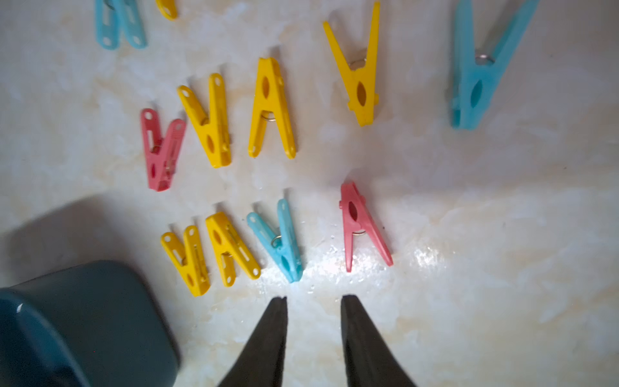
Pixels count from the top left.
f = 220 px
Operator: Would it be wrong to deny that the blue clothespin near <476, 78> is to the left of the yellow clothespin near <359, 79>, from the camera's perspective?
Robot: No.
Operator: Which appears later when sweeping across the photo from left to right, the yellow clothespin near <359, 79> or the blue clothespin near <476, 78>?
Robot: The blue clothespin.
